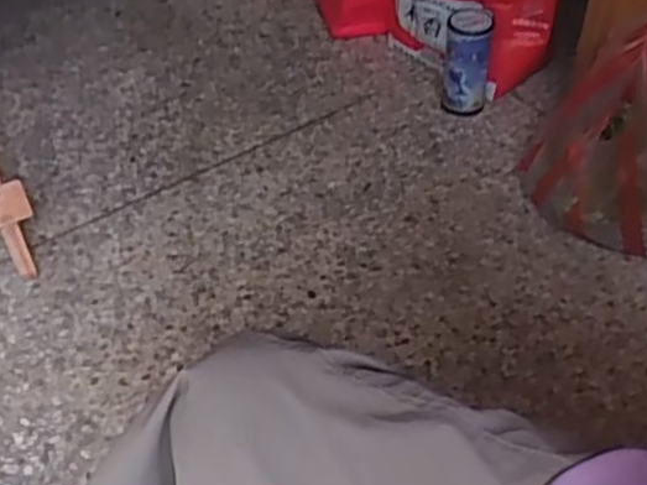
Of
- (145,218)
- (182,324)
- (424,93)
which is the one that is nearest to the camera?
(182,324)

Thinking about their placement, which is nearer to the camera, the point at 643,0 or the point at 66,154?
the point at 643,0

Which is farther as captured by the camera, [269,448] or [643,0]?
[643,0]

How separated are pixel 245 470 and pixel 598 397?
676 millimetres

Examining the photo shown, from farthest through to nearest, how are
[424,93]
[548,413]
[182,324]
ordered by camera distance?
1. [424,93]
2. [182,324]
3. [548,413]

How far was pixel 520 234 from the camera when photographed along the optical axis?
3.964 ft

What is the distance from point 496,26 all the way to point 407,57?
24.3 centimetres

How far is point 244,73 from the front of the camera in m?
1.537

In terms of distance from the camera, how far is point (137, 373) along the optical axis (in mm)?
1050

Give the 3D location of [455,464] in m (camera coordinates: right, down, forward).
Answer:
(0.070, 0.117, 0.435)

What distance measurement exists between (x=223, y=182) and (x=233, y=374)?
0.883 metres

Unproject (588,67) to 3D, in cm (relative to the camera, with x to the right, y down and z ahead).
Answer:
(38.5, -25.5, 119.4)

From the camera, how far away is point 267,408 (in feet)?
1.436

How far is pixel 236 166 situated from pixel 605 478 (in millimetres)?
977

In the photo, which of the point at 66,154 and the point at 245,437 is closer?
the point at 245,437

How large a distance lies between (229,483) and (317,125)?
100.3 centimetres

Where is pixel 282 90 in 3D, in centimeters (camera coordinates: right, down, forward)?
(-7.2, -26.9, 148.9)

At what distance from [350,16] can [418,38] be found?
142mm

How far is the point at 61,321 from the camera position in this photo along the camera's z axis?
111.4 cm

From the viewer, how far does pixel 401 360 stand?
105.9 cm

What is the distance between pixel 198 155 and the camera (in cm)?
134.9

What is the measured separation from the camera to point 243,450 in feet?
1.445

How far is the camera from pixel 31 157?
4.466 feet
